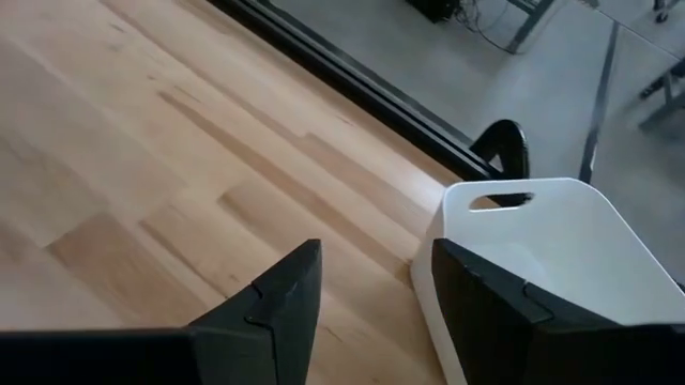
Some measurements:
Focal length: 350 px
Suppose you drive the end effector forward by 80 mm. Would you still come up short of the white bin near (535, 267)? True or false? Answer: True.
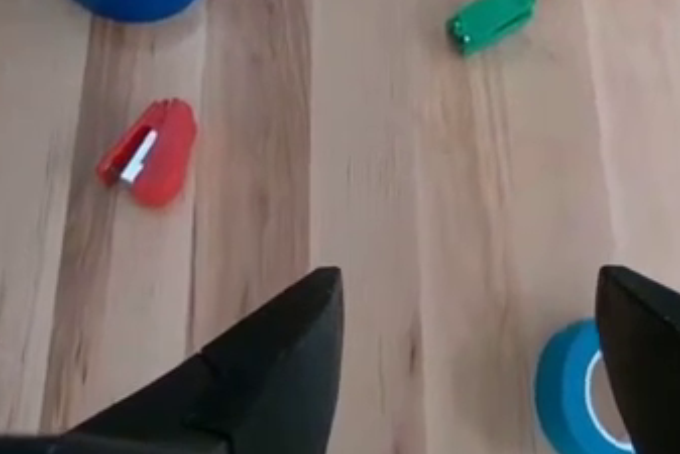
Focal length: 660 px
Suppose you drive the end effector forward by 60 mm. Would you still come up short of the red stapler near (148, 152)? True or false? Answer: True.
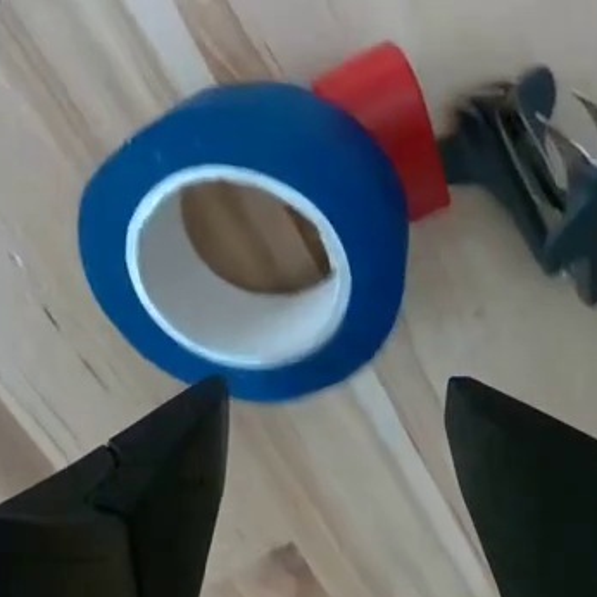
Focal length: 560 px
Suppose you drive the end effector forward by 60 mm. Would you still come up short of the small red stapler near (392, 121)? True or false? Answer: False.
